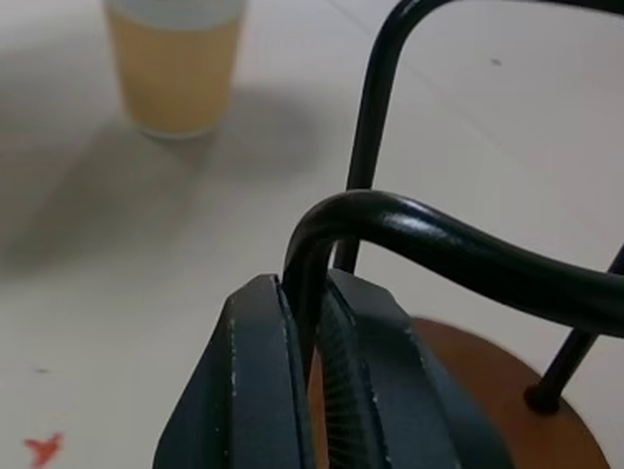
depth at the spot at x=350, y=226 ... 7.9 cm.
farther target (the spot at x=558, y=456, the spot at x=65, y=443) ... The spot at x=65, y=443.
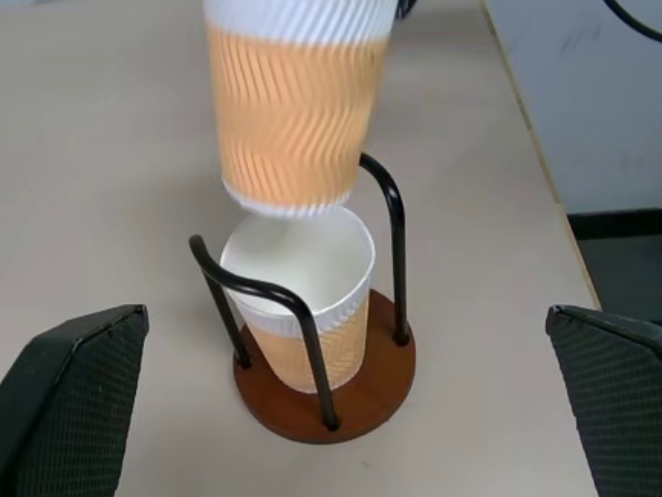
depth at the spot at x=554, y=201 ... 41.3 cm.
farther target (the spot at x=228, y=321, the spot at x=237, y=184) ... The spot at x=228, y=321.
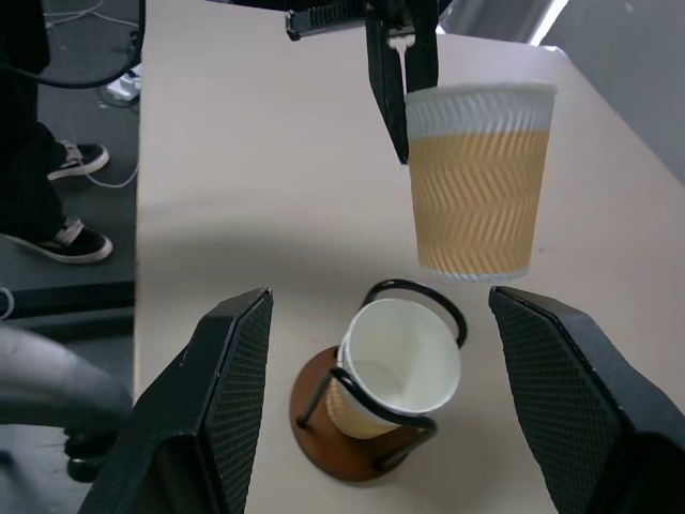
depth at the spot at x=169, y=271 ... 37.5 cm.
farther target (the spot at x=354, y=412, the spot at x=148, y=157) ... The spot at x=148, y=157.
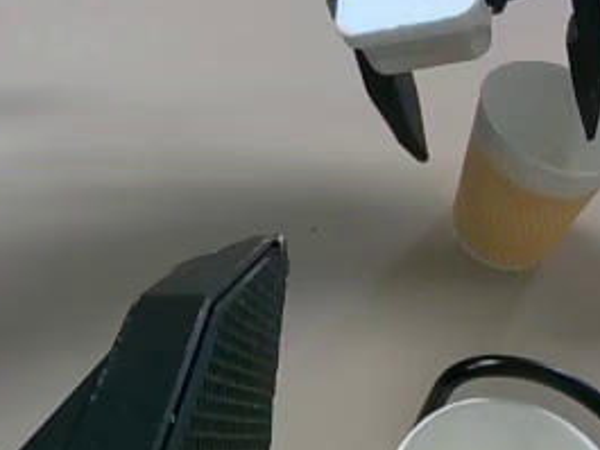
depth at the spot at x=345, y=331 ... 40.4 cm.
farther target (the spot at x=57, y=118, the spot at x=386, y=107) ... The spot at x=57, y=118.
